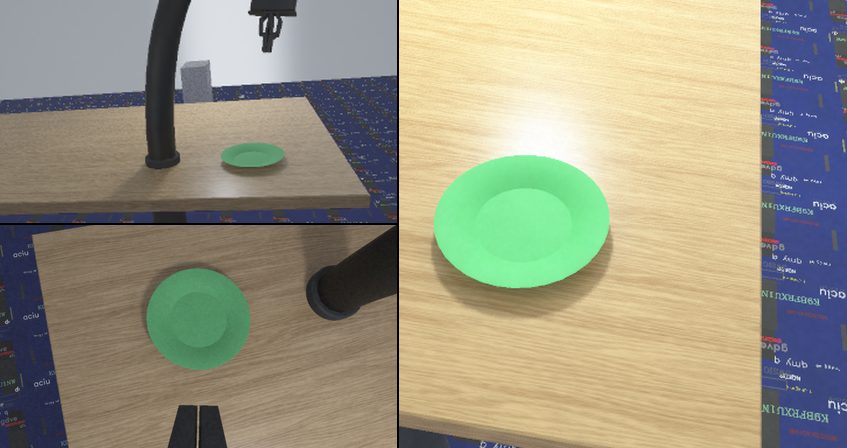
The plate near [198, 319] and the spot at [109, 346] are 13.9 cm apart.
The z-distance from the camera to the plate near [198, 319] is 40.9 cm.
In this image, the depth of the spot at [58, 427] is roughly 106.3 cm.
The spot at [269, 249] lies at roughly 44.5 cm from the camera.
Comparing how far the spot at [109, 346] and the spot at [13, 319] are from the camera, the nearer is the spot at [109, 346].
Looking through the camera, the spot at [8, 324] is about 111.2 cm away.
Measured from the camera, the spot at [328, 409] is 40.8 cm away.
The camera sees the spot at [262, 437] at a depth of 39.2 cm.
